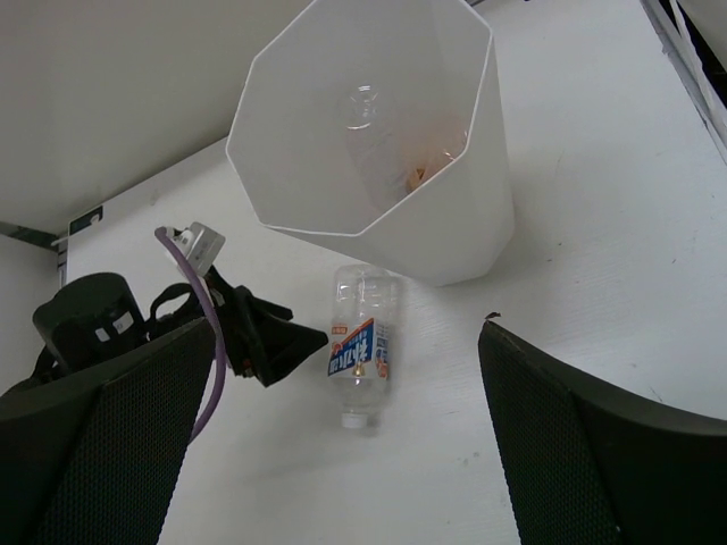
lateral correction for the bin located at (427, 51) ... Right.
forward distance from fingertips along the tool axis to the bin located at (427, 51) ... 32.7cm.
